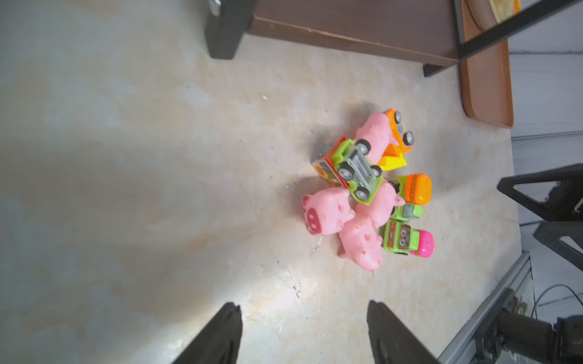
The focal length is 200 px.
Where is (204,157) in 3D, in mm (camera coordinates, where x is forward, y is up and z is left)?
(125, 18, 56)

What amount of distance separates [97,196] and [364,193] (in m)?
0.158

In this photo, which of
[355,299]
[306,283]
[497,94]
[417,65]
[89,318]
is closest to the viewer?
[89,318]

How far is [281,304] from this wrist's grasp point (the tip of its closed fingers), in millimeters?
60

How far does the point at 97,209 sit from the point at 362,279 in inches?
7.91

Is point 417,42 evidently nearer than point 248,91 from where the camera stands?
No

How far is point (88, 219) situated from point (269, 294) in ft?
0.354

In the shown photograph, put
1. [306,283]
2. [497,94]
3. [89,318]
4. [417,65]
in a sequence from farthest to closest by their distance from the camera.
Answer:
1. [497,94]
2. [417,65]
3. [306,283]
4. [89,318]

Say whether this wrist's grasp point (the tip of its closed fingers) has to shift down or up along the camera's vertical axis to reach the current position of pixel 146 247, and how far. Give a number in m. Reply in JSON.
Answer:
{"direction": "up", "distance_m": 0.021}

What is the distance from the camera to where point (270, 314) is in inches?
5.62

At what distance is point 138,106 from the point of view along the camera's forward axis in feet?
0.354

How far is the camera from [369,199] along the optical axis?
0.162 meters

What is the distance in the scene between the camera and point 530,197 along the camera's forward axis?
0.242 metres

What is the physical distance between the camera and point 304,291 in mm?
159

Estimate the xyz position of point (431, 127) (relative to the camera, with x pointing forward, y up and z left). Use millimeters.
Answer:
(286, 80, -190)

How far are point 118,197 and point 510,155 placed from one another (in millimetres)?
747

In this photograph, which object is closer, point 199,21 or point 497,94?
point 199,21

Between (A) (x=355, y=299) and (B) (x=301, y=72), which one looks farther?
(A) (x=355, y=299)

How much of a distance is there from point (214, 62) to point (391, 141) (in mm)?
148

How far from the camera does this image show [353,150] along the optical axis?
154 mm

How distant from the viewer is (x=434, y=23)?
0.217 meters

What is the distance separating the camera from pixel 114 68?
103 millimetres

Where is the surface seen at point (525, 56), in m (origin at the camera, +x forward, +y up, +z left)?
(0.514, 0.315, -0.580)

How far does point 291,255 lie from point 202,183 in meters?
0.079

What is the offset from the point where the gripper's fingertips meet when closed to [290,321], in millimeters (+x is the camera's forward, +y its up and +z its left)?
(56, -42, 4)

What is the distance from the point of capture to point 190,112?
0.398 ft

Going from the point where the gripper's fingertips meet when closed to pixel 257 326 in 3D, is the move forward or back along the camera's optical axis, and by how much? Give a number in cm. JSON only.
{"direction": "forward", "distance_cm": 4.2}
